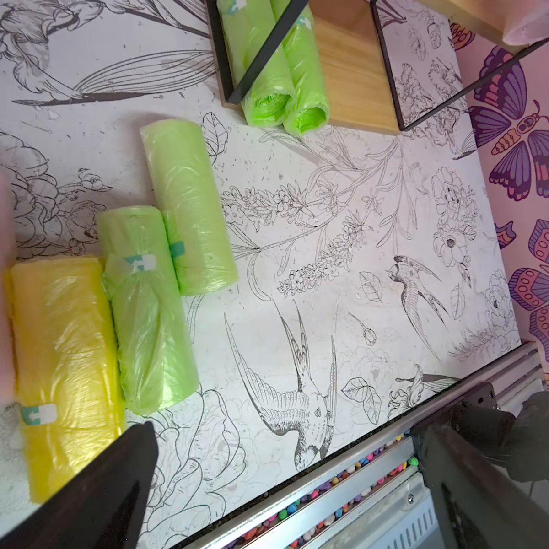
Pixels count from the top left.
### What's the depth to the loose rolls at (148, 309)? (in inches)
approx. 8.3 inches

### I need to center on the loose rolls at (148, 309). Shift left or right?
left

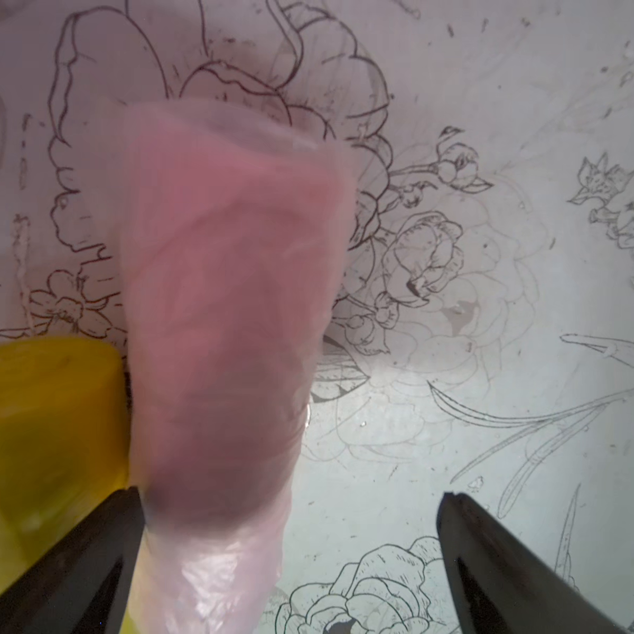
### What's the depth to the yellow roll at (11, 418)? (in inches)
approx. 3.2 inches

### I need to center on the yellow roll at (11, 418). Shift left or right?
left

